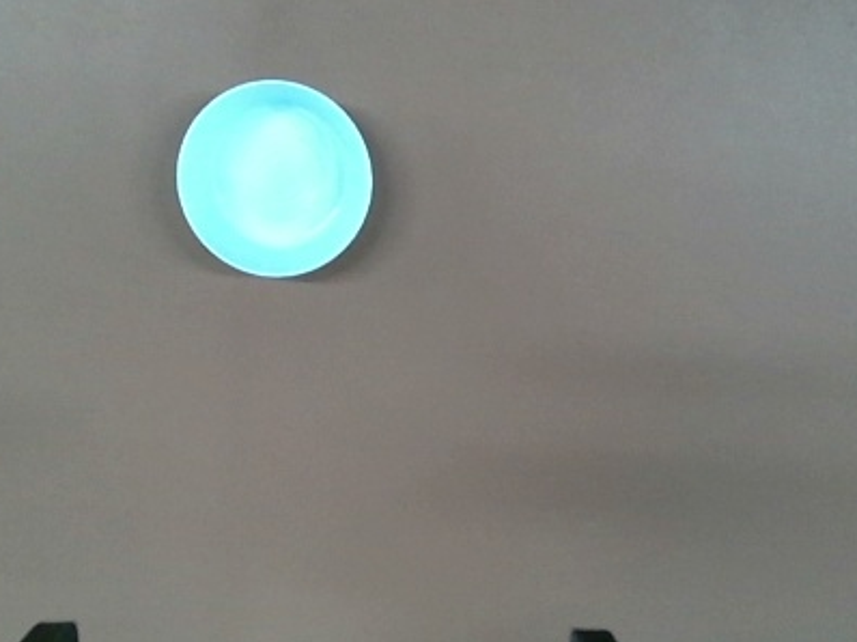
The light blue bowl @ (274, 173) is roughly 12 centimetres across.
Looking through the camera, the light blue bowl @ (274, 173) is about 55 centimetres away.
